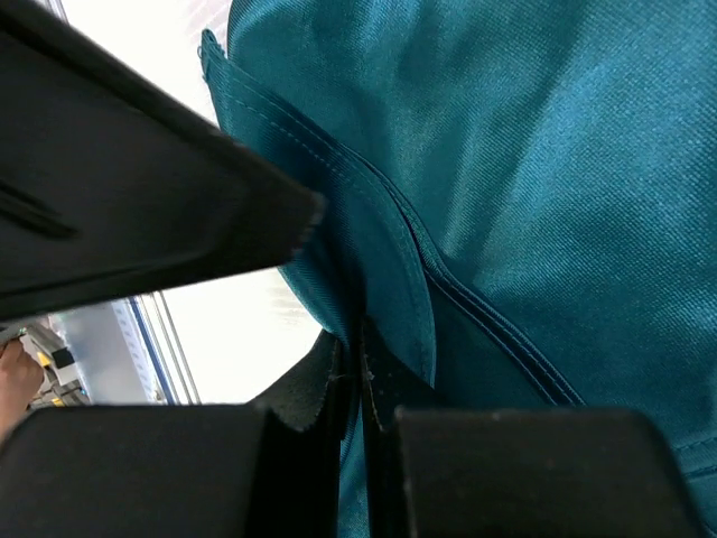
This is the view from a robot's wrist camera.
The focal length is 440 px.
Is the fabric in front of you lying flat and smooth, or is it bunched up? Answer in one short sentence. The fabric is bunched up, with folds and creases.
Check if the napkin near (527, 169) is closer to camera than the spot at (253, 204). No
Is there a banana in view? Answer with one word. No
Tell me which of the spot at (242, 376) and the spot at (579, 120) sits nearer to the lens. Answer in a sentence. Depth-wise, of the spot at (242, 376) and the spot at (579, 120), the nearer is the spot at (579, 120).
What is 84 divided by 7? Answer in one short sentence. 84 divided by 7 is 12.
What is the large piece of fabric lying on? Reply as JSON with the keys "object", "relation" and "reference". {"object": "fabric", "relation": "on", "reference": "white surface"}
